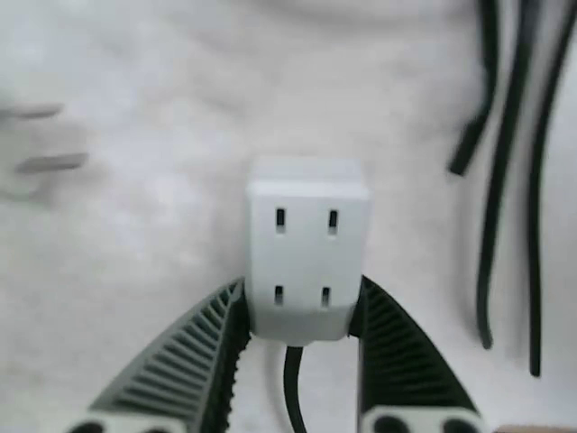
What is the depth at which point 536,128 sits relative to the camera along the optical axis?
0.104 metres

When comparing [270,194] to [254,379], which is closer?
[270,194]

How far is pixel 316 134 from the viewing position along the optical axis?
0.344 feet

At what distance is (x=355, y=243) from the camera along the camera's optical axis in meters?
0.099

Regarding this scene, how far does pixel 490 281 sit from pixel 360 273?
52mm

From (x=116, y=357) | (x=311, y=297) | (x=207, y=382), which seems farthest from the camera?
(x=116, y=357)

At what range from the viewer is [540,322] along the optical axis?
13.2cm

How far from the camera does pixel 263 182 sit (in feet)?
0.315

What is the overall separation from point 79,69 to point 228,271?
0.066 m

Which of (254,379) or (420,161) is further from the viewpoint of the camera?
(254,379)

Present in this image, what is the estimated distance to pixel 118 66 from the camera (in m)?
0.096

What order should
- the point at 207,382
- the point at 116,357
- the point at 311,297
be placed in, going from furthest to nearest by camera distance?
the point at 116,357 → the point at 311,297 → the point at 207,382

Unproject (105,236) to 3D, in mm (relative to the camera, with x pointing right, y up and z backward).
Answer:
(-53, -6, -117)

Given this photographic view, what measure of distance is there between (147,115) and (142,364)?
5.9 cm

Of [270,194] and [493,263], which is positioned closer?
[270,194]

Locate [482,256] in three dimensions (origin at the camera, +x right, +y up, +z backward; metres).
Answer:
(0.054, -0.011, -0.113)

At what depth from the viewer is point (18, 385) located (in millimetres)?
145

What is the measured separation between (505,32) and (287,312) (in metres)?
0.086

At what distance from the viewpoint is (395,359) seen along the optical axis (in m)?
0.091

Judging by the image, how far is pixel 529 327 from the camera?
136 millimetres

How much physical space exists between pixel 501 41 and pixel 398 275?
0.068 m

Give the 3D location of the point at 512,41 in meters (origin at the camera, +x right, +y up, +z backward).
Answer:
(0.052, 0.041, -0.095)

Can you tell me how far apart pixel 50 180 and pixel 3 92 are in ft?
0.078
